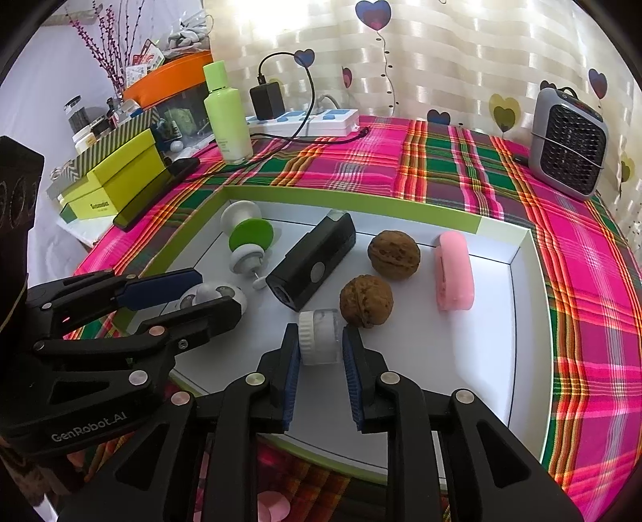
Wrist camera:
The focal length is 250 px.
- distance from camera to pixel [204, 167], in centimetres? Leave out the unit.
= 33.2
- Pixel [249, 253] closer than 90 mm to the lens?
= No.
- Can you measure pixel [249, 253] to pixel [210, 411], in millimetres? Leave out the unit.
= 106
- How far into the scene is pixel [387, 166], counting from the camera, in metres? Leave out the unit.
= 0.246
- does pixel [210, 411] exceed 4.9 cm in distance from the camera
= Yes.
